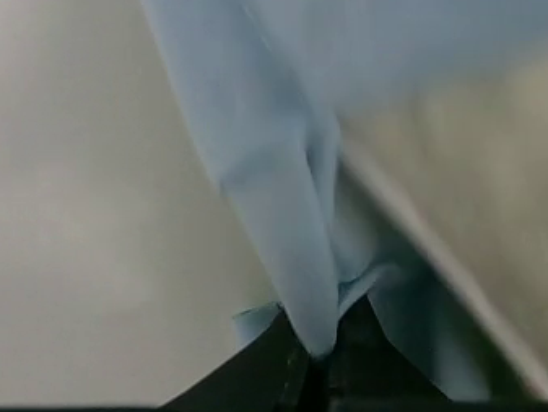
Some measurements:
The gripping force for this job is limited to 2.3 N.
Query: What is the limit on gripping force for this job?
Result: 2.3 N
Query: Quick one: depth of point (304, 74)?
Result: ~14.1 centimetres
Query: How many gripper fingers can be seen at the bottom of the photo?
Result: Two
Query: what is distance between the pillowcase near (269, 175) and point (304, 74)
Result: ~2.4 centimetres
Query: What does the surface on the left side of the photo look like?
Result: It is a plain, smooth, pale grey surface.
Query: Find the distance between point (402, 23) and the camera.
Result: ~13.8 centimetres
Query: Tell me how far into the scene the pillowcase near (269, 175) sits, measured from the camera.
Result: ~14.4 centimetres
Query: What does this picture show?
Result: A close-up of a dark gripper pinching a piece of light blue fabric beside a pale, smooth surface.
